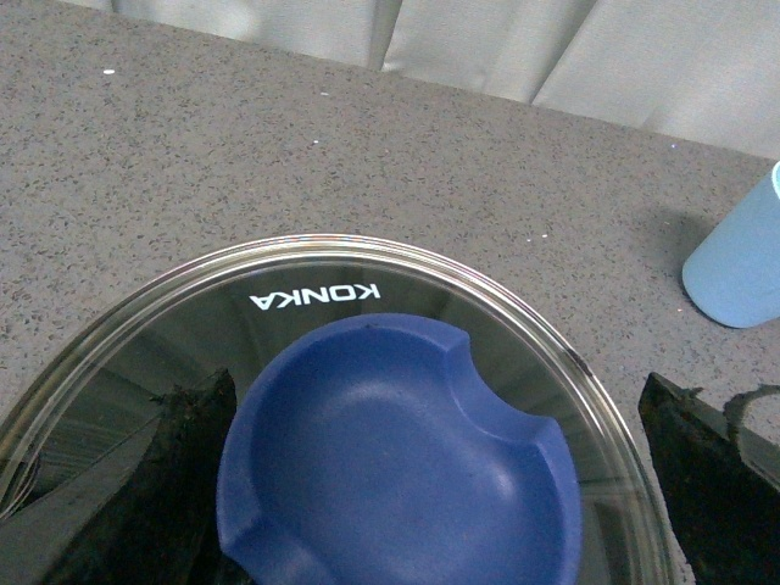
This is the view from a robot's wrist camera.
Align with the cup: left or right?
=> right
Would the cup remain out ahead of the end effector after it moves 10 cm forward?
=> yes
